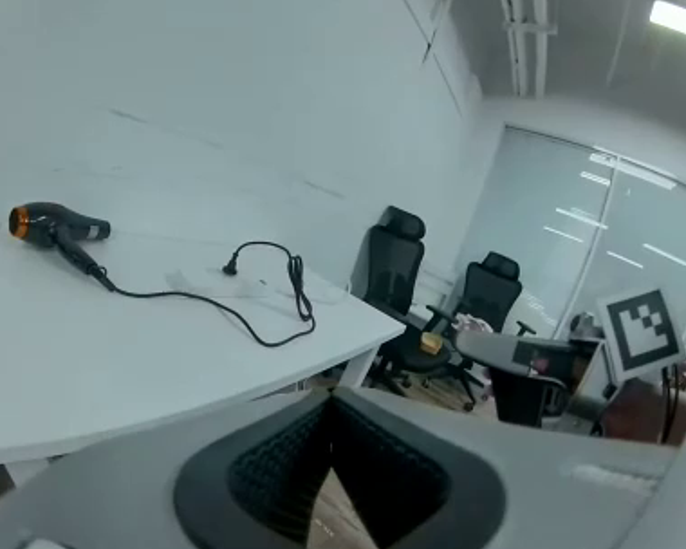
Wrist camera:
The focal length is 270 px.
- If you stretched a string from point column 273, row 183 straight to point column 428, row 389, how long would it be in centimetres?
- 185.0 centimetres.
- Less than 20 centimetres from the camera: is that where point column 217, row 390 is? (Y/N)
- N.
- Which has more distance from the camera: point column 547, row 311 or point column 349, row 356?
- Point column 547, row 311.
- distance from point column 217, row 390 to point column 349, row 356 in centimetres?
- 29.4 centimetres.
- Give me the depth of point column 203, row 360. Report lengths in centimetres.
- 35.0 centimetres.
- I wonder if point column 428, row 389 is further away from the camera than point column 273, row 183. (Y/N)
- Y.
